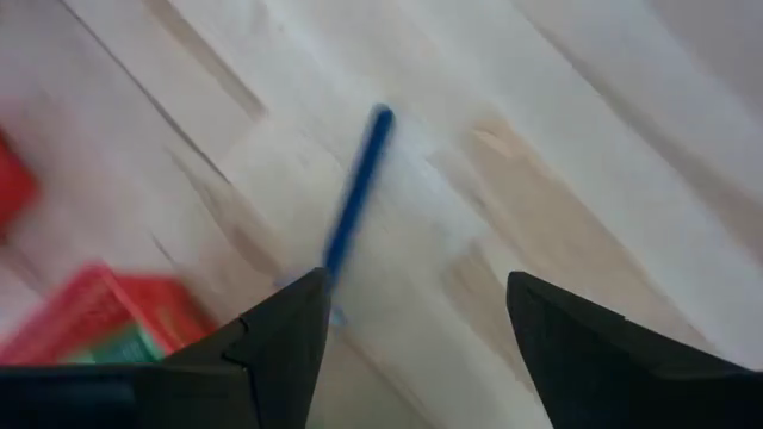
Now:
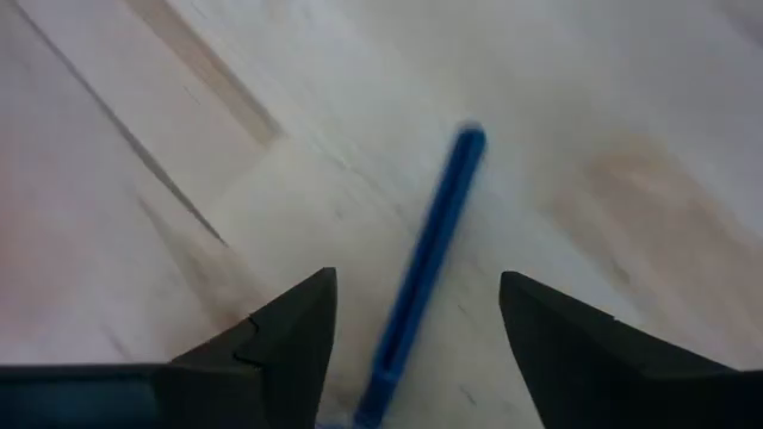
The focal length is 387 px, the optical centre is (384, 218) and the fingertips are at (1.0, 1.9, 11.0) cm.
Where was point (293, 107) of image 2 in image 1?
[272, 93]
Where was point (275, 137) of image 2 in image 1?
[261, 114]
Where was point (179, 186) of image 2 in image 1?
[199, 147]
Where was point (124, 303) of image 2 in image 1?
[163, 219]
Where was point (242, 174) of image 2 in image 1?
[241, 139]
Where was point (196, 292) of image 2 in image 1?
[214, 217]
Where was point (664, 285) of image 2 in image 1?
[506, 209]
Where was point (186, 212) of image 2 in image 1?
[206, 166]
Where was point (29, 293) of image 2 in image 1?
[96, 211]
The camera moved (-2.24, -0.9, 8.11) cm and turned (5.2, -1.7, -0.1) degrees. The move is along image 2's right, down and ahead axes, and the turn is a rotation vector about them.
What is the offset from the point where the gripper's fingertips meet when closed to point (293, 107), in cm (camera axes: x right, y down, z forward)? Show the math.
Match in image 1: (272, 93)
Lens distortion: small
Without the rotation = (272, 93) rotated by (-5.2, 1.7, 0.1) degrees = (287, 131)
Disparity in y = 131 - 107 = 24 px
Pixels from centre = 131 - 218 = -87 px
Depth = (focal length · move down - pixels from centre · move ahead) / disparity = (387 · (-0.9) - (-87) · 8.11) / 24 = (-348.3 - (-705.57)) / 24 = 357.27 / 24 = 14.9 cm
Right of the camera = (x - centre x) · depth / focal length = (293 - 384) · 14.9 / 387 = -3.5 cm
Down from the camera = (y - centre y) · depth / focal length = (107 - 218) · 14.9 / 387 = -4.3 cm
Offset = (right, down, depth) - fingertips = (-3.5, -4.3, 14.9) - (1.0, 1.9, 11.0) = (-4.5, -6.2, 3.9) cm
Between the fingers? no
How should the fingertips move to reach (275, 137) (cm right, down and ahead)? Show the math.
Match in image 1: (261, 114)
Lens distortion: small
Without the rotation = (261, 114) rotated by (-5.2, 1.7, 0.1) degrees = (276, 151)
Disparity in y = 151 - 137 = 14 px
Pixels from centre = 151 - 218 = -67 px
Depth = (focal length · move down - pixels from centre · move ahead) / disparity = (387 · (-0.9) - (-67) · 8.11) / 14 = (-348.3 - (-543.37)) / 14 = 195.07 / 14 = 13.9 cm
Right of the camera = (x - centre x) · depth / focal length = (275 - 384) · 13.9 / 387 = -3.9 cm
Down from the camera = (y - centre y) · depth / focal length = (137 - 218) · 13.9 / 387 = -2.9 cm
Offset = (right, down, depth) - fingertips = (-3.9, -2.9, 13.9) - (1.0, 1.9, 11.0) = (-4.9, -4.8, 2.9) cm
Between the fingers? no
